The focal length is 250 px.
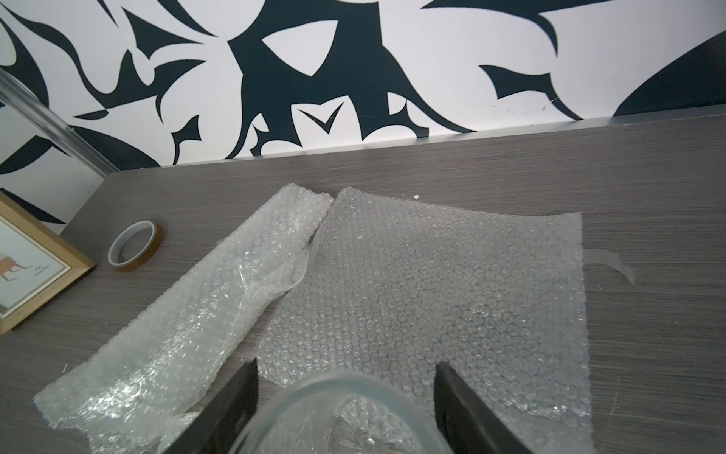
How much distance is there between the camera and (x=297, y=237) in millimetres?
293

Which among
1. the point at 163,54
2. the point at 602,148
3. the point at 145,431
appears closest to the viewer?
the point at 145,431

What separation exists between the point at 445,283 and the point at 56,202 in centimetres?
80.0

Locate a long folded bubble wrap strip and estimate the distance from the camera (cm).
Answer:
(188, 326), 24.2 cm

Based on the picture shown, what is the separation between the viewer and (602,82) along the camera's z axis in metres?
0.356

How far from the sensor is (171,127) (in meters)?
0.529

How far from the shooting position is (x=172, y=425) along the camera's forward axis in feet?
0.723

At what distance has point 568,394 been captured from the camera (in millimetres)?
210

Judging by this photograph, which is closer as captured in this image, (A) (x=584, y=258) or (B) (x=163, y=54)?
(A) (x=584, y=258)

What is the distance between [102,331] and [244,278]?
11.21 inches

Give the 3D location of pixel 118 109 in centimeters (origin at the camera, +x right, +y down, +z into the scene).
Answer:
(-46.9, -22.6, 51.6)

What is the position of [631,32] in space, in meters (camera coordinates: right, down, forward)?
(0.348, -0.226, 0.314)

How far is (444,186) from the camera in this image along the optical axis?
364 millimetres

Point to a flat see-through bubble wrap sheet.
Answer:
(432, 294)

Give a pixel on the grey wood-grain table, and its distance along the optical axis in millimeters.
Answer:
(647,176), 299 millimeters

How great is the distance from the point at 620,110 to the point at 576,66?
10.4cm

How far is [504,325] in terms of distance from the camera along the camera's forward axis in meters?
0.247

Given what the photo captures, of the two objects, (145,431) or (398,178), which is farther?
(398,178)

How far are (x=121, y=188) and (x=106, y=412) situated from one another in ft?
1.727

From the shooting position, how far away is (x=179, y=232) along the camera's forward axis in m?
0.454

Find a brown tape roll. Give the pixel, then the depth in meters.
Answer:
(135,244), 0.448 meters
